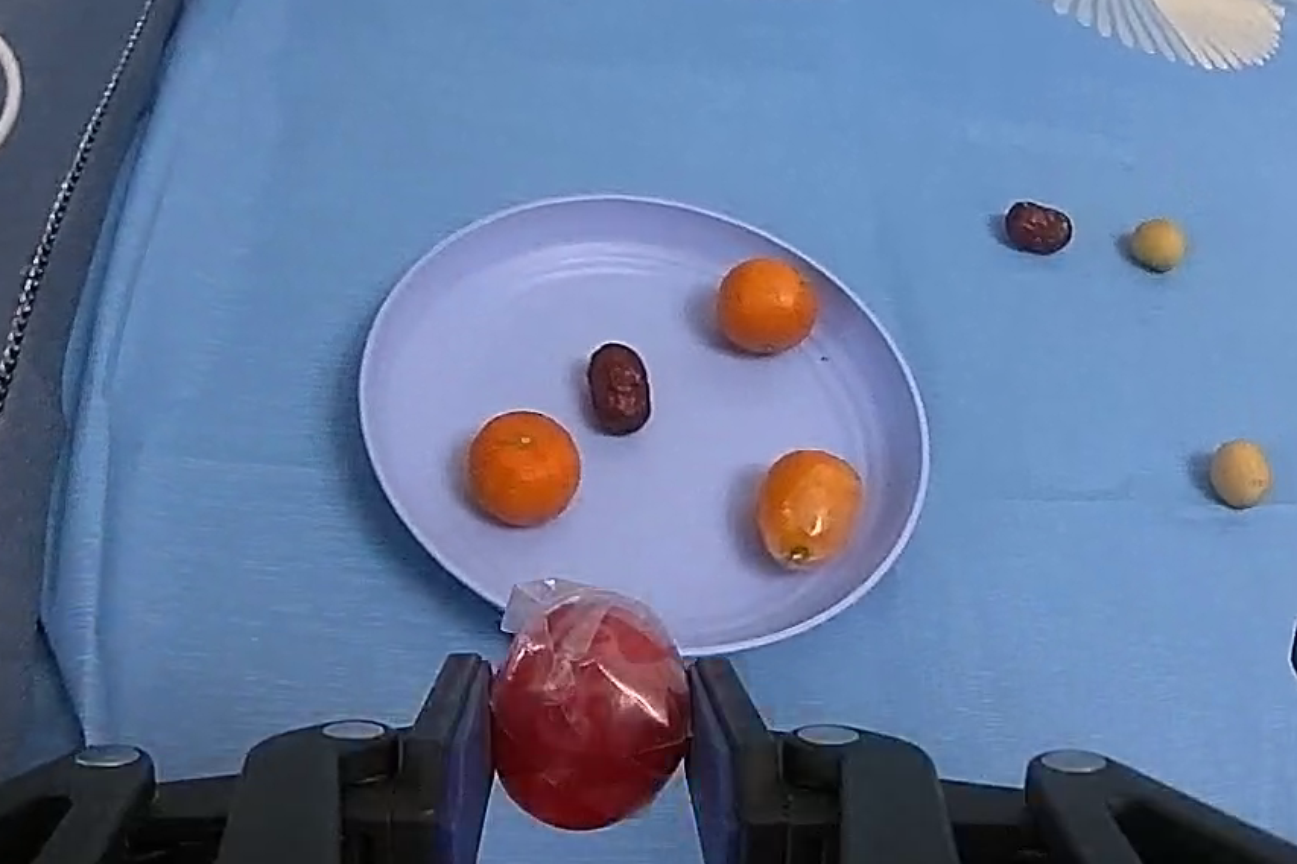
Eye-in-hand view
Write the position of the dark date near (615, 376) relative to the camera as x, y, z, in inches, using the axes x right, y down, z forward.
(0.3, -0.4, 15.6)

